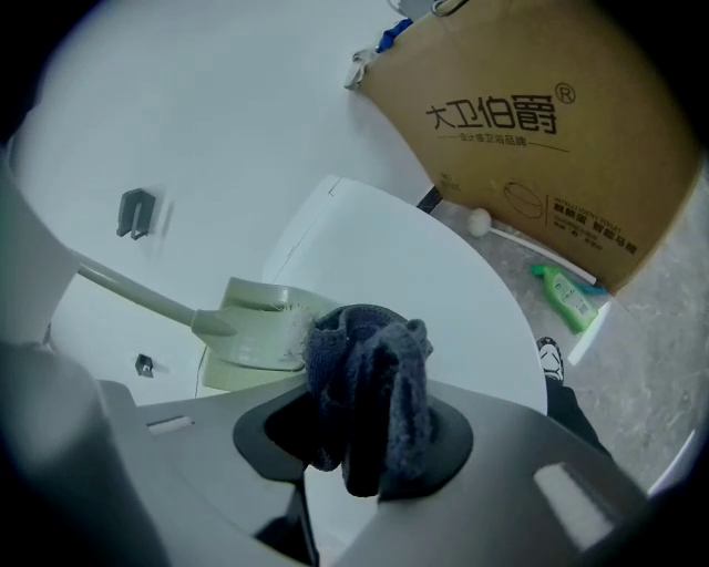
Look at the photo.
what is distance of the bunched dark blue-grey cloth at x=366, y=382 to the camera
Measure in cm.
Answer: 7.3 cm.
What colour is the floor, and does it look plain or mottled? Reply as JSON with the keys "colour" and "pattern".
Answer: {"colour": "grey", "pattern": "mottled"}
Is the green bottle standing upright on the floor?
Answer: No, it's lying down.
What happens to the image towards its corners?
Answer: It darkens to black.
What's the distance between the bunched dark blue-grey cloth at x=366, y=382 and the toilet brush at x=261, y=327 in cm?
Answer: 10.6 cm.
